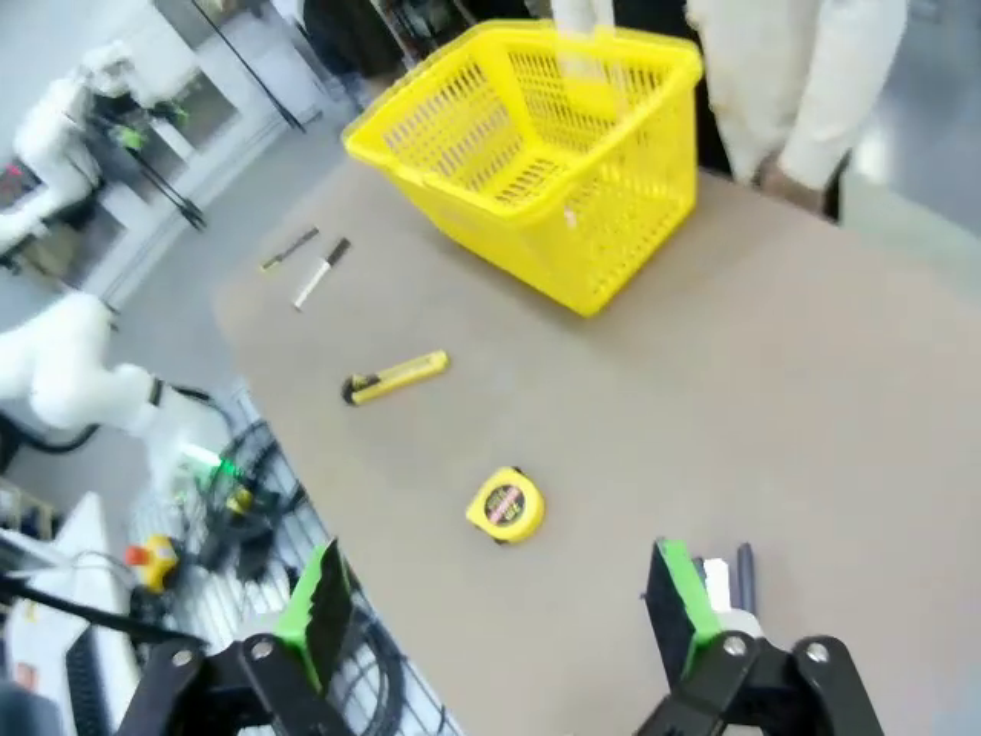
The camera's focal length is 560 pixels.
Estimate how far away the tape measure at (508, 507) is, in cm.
48.4
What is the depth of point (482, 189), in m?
0.728
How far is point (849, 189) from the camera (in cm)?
149.2
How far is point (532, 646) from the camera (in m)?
0.422
